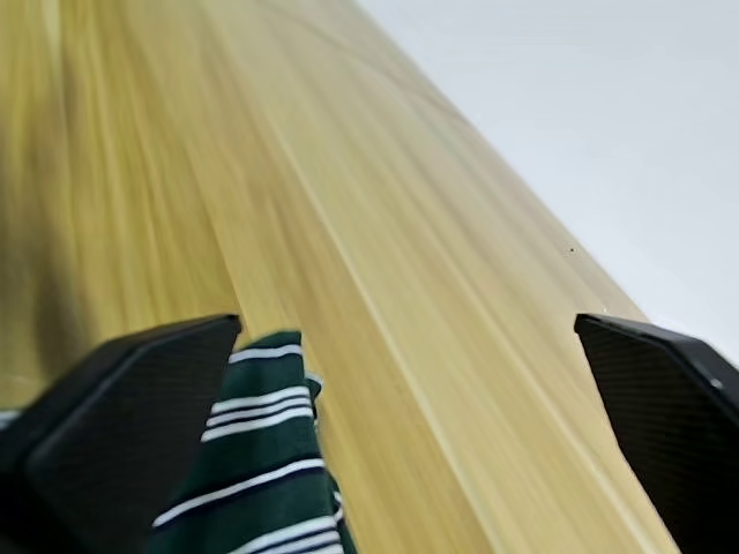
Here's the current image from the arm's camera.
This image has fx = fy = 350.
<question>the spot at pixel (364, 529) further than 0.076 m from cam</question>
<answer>Yes</answer>
